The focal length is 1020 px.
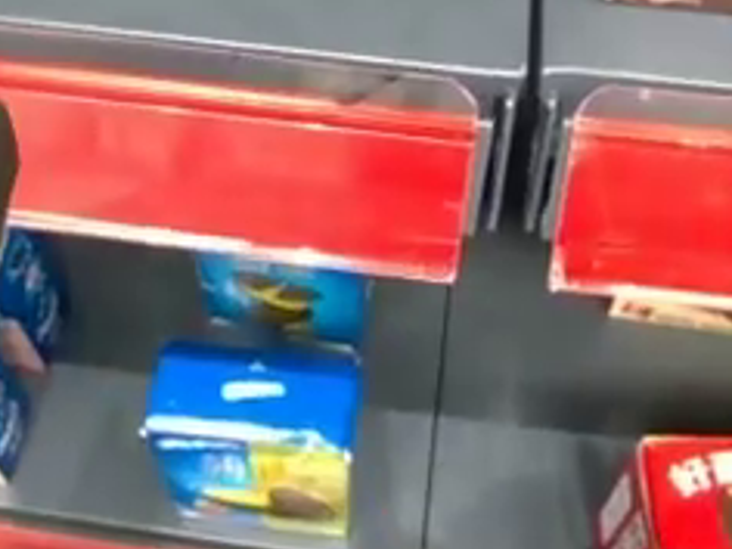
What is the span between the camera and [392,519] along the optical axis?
1.927ft

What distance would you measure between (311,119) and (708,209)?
86mm

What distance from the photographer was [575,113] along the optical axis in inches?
8.13

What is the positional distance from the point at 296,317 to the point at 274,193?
1.223 feet

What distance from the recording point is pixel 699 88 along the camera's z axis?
0.209m

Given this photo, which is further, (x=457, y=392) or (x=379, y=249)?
(x=457, y=392)

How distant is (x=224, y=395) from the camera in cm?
47.8

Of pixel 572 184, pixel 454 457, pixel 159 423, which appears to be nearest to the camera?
pixel 572 184

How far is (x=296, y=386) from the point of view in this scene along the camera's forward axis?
481 mm

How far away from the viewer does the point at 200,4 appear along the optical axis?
0.723 ft

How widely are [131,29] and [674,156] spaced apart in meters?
0.118

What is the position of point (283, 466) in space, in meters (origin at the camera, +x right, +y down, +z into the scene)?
(-0.040, 0.091, 0.498)

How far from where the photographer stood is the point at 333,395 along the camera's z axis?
1.569ft

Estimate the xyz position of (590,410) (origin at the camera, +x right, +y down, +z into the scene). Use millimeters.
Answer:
(133, 79, 614)

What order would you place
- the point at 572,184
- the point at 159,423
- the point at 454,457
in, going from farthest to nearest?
the point at 454,457 > the point at 159,423 > the point at 572,184

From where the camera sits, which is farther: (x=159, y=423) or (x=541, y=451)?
(x=541, y=451)

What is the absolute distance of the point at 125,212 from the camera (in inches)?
9.21

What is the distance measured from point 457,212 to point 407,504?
0.397 metres

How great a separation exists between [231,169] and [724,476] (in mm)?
344

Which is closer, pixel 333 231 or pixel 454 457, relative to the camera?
pixel 333 231

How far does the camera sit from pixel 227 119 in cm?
21.6

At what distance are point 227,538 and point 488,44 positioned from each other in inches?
16.80

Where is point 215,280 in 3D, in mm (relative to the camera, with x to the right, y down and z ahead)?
(-86, 3, 582)
